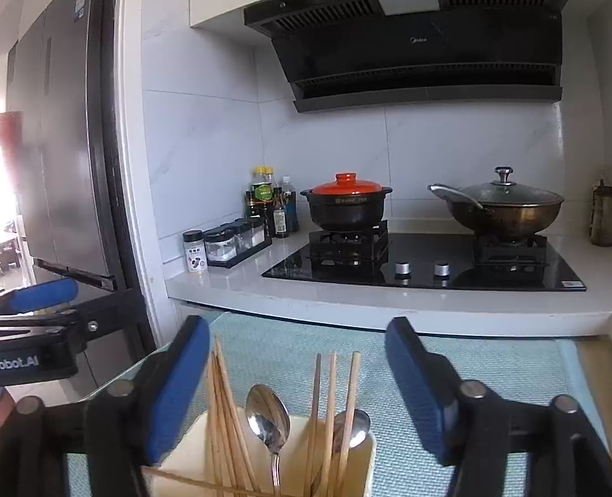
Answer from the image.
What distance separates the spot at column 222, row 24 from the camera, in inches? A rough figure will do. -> 34 inches
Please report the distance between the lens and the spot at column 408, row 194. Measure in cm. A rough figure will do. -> 110 centimeters
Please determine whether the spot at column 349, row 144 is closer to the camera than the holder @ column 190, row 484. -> no
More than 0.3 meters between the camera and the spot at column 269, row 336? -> yes
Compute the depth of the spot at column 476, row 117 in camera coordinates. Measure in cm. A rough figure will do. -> 94 centimeters
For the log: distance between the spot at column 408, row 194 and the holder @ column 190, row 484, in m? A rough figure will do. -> 1.05 meters
